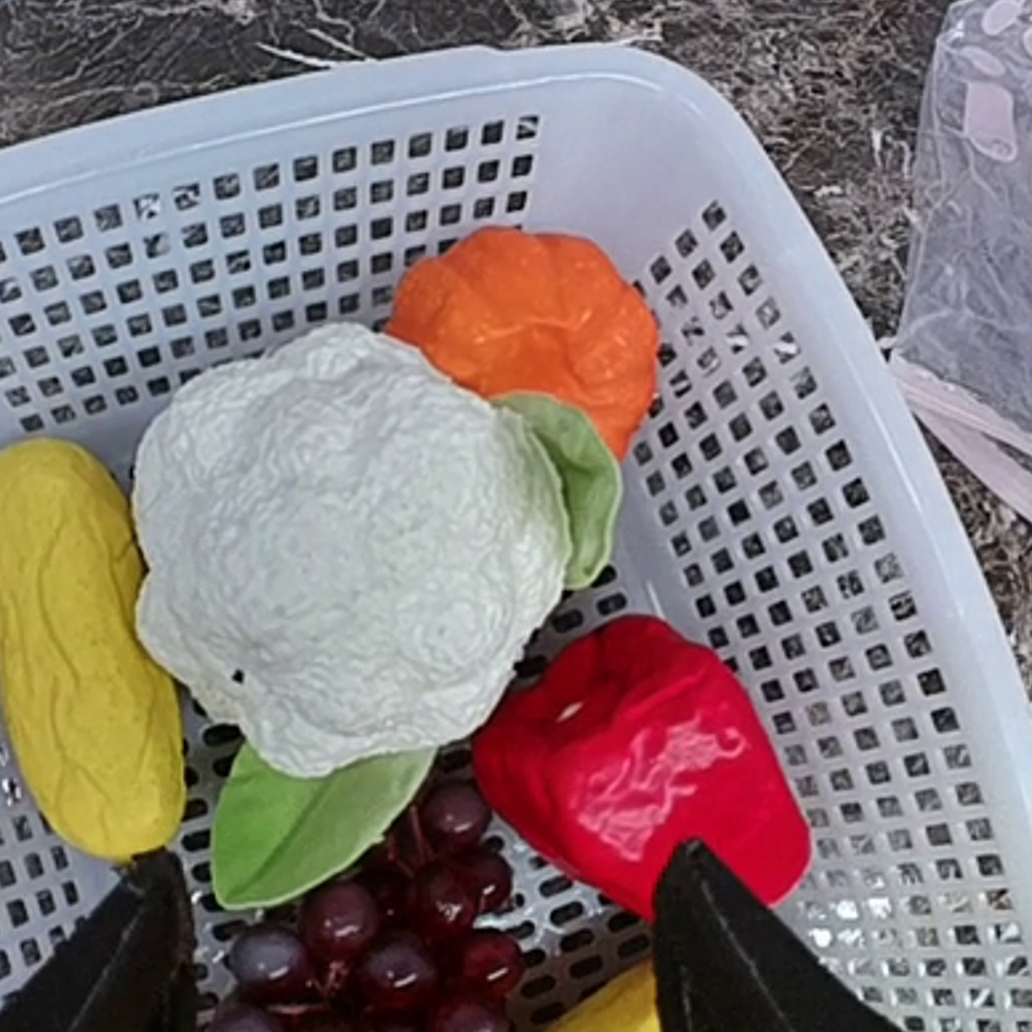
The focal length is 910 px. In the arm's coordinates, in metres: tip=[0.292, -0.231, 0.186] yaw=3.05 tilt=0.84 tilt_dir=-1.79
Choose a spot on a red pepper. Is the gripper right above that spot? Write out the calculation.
Red pepper: pixel (637, 751)
Where the gripper would land: (353, 832)
Offset right in the picture ≈ 0.065 m
Offset up in the picture ≈ 0.018 m
Picture right, in the arm's axes = (cos(yaw), sin(yaw)) = (cos(3.05), sin(3.05)) = (-0.996, 0.091)
Picture up, in the arm's axes = (-sin(yaw), cos(yaw)) = (-0.091, -0.996)
Move = offset right × picture right + offset up × picture up = 0.065 × (-0.996, 0.091) + 0.018 × (-0.091, -0.996) = (-0.066, -0.012) m
New position = tip + move = (0.292, -0.231) + (-0.066, -0.012) = (0.226, -0.243) m
Length of the move = √((-0.066)² + (-0.012)²) = 0.067 m
Lined up (within 0.02 m)? 0.067 ≥ 0.02, so no
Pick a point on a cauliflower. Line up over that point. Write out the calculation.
Cauliflower: pixel (355, 535)
Where the gripper would land: (353, 832)
Offset right in the picture ≈ -0.003 m
Offset up in the picture ≈ 0.062 m
Picture right, in the arm's axes = (cos(yaw), sin(yaw)) = (cos(3.05), sin(3.05)) = (-0.996, 0.091)
Picture up, in the arm's axes = (-sin(yaw), cos(yaw)) = (-0.091, -0.996)
Move = offset right × picture right + offset up × picture up = -0.003 × (-0.996, 0.091) + 0.062 × (-0.091, -0.996) = (-0.003, -0.062) m
New position = tip + move = (0.292, -0.231) + (-0.003, -0.062) = (0.289, -0.293) m
Length of the move = √((-0.003)² + (-0.062)²) = 0.062 m
Lined up already (within 0.02 m)? 0.062 ≥ 0.02, so no
